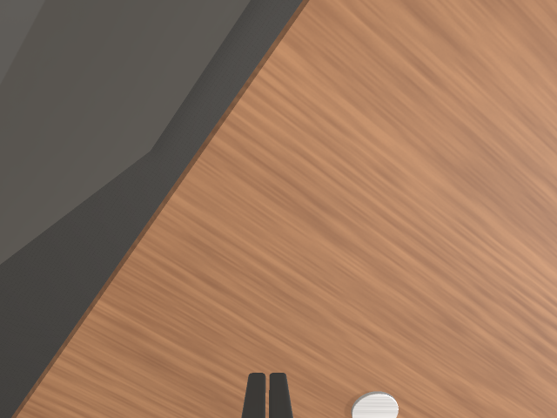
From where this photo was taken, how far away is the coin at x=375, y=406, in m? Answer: I'd say 0.210m.
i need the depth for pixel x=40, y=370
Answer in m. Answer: It's 1.228m away.
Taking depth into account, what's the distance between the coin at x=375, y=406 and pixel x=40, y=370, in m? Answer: 1.346m
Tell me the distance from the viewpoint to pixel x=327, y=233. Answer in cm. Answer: It's 17.8cm away.
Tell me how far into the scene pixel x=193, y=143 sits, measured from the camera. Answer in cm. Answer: The depth is 102.9cm.
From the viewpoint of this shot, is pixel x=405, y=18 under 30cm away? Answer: yes
